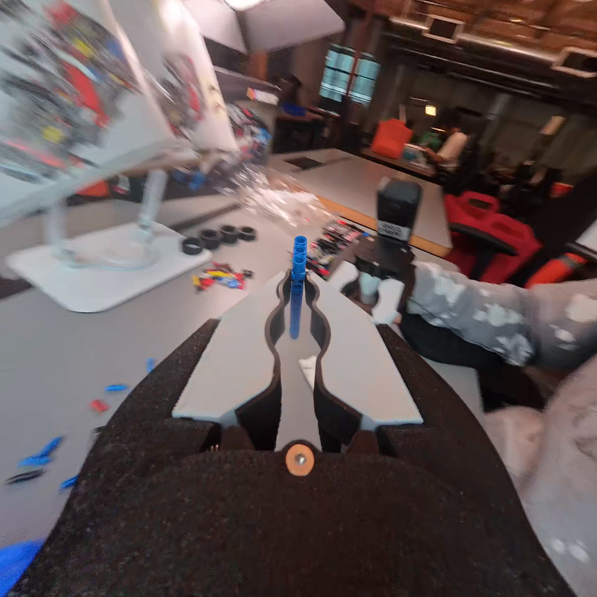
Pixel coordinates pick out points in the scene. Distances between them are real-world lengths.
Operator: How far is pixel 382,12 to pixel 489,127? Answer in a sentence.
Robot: The 3D distance between pixel 382,12 and pixel 489,127 comes to 2.92 m.
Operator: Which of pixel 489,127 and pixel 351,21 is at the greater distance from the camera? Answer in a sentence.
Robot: Of pixel 489,127 and pixel 351,21, the more remote from the camera is pixel 489,127.
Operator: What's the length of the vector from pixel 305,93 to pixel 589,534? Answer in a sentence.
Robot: The vector from pixel 305,93 to pixel 589,534 has a length of 5.71 m.
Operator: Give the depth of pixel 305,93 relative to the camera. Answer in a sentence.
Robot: From the lens, pixel 305,93 is about 4.44 m away.
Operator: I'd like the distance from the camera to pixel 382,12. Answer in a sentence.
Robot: Pixel 382,12 lies at roughly 4.61 m from the camera.
